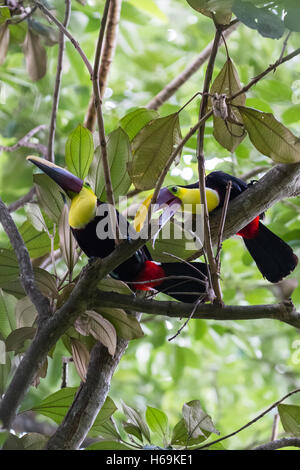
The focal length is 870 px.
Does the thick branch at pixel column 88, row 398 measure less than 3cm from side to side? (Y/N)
N
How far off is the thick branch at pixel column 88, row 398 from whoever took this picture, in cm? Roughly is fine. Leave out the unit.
235
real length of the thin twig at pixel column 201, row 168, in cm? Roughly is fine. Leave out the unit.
67
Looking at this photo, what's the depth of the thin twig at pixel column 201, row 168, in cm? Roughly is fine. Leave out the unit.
207
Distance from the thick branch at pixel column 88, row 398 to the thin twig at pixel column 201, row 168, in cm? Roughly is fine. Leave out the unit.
72
